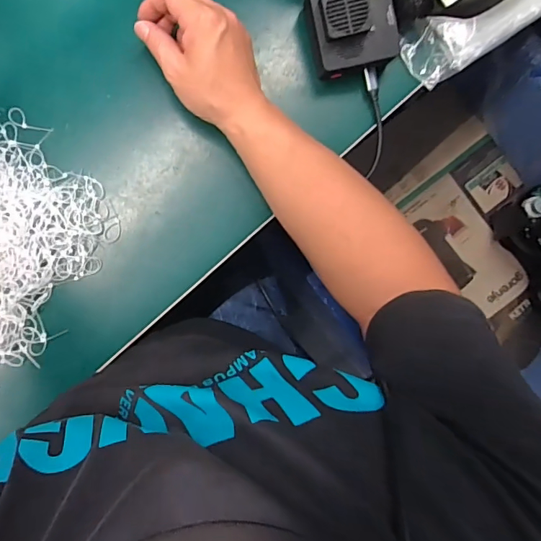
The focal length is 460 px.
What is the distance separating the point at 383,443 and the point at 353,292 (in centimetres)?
17.9

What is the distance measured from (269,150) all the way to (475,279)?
0.57m

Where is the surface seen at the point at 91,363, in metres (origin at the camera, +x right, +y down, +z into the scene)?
(-0.174, 0.088, 0.426)

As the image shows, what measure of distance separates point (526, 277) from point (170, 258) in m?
0.65

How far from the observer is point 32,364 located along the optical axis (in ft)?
1.35

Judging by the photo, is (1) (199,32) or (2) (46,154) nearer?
(1) (199,32)

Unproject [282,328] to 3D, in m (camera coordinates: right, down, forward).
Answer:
(0.010, 0.074, 0.602)

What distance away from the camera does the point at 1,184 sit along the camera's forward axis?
0.39 m

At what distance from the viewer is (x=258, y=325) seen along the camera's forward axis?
593mm

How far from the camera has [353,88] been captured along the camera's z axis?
1.473 ft

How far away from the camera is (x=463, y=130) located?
815 mm

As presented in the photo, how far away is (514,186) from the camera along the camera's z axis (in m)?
0.83

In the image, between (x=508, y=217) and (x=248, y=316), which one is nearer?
(x=248, y=316)

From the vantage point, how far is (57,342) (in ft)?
1.36

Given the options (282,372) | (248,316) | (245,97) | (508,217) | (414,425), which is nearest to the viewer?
(414,425)

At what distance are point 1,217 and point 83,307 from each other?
11.0 centimetres

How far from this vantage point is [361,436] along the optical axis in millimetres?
250

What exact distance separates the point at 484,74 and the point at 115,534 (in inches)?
30.56

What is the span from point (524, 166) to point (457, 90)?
6.79 inches

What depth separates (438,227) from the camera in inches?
32.59

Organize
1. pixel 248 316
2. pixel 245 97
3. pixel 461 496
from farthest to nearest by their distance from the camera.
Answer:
pixel 248 316 → pixel 245 97 → pixel 461 496

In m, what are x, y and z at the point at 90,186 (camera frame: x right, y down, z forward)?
(-0.173, -0.080, 0.414)

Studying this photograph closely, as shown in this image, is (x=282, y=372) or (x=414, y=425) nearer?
(x=414, y=425)
